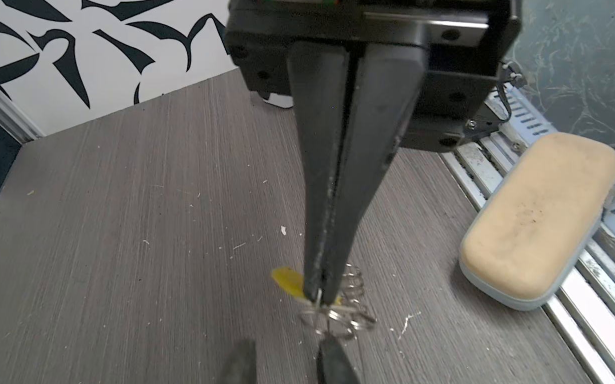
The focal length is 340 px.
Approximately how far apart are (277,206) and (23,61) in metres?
0.597

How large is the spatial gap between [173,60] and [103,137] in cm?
20.5

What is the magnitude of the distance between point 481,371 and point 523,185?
0.158 metres

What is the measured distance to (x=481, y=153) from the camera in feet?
1.355

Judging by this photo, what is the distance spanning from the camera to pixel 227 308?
1.202 ft

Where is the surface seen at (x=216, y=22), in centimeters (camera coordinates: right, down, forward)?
(-18.3, -31.7, 63.7)

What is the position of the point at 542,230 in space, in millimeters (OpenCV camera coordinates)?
(196, 29, 300)

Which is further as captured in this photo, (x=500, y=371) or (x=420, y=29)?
(x=500, y=371)

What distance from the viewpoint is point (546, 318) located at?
1.007ft

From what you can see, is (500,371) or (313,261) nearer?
(313,261)

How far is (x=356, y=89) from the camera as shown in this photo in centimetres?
10.6

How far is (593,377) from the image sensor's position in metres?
0.283

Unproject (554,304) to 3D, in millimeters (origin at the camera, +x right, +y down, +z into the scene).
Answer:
(210, 89, 310)

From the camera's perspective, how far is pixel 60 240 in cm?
47.3

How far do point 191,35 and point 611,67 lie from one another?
0.665m

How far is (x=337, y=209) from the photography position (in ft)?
0.354

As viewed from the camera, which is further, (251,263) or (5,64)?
(5,64)

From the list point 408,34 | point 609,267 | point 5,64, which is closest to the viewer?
point 408,34

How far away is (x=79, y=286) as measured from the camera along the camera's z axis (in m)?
0.421

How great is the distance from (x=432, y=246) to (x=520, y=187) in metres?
0.095

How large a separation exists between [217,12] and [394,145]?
2.091 ft

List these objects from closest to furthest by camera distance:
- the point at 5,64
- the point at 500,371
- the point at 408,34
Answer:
the point at 408,34, the point at 500,371, the point at 5,64

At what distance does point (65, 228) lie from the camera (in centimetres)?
48.6
